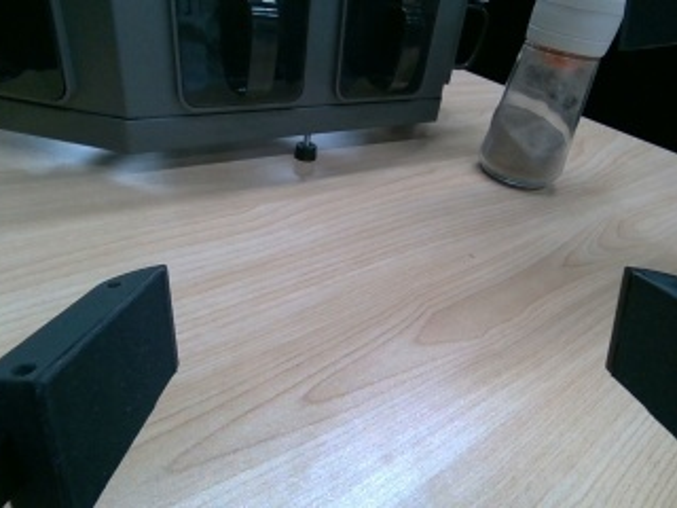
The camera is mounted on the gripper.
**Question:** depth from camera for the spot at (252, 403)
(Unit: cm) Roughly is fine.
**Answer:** 16 centimetres

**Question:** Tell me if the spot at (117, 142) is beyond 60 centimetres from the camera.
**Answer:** No

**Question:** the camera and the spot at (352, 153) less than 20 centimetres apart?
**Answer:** No

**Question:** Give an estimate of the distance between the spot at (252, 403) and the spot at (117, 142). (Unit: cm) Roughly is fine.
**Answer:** 18 centimetres

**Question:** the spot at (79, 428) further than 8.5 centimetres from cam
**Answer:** No

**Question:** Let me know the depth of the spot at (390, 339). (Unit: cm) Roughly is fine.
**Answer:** 19 centimetres

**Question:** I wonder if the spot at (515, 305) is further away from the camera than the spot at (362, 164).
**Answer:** No

